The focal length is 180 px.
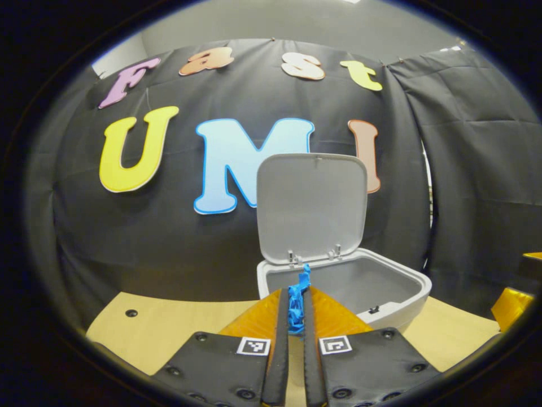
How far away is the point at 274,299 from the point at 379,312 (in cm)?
13.7

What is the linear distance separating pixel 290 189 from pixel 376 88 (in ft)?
3.585

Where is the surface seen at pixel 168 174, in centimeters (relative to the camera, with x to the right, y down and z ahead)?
(-35.2, -11.2, 53.9)

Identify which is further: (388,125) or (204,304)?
(388,125)

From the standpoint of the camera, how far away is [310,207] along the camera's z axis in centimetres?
33.3

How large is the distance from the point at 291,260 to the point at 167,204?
0.451 m

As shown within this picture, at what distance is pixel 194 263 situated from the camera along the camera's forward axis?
1.817 ft

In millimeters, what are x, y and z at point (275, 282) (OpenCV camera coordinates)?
(6, 181, 333)

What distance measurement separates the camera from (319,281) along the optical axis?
35.1 cm

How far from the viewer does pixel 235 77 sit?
24.06 inches

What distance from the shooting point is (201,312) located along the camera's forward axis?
1.583 ft

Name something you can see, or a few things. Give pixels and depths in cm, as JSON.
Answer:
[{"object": "open grey plastic bin", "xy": [400, 297], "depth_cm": 20.8}]

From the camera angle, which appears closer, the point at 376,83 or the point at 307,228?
the point at 307,228

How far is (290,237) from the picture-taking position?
1.107ft

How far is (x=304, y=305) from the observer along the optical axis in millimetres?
98

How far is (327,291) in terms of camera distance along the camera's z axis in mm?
360

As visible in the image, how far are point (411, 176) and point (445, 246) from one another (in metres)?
0.511

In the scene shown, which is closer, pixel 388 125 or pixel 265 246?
pixel 265 246
